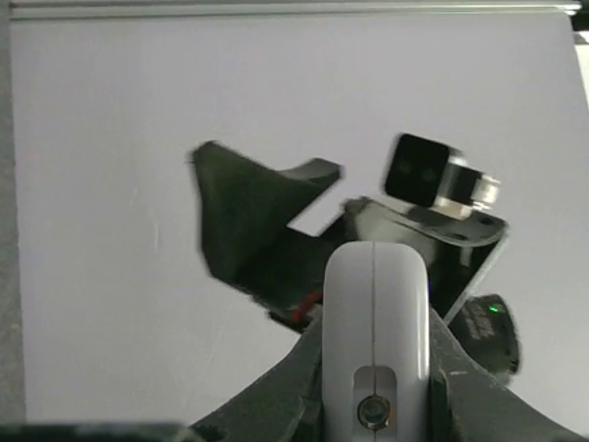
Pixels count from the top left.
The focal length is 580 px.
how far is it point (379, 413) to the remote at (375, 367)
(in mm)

Approximately 7mm

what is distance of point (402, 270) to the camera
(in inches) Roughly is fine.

Approximately 4in

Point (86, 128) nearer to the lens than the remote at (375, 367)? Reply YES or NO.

NO

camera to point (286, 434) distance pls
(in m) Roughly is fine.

Approximately 0.08m

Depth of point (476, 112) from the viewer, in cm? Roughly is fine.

Approximately 97cm

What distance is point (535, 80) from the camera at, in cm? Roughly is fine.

Approximately 99cm

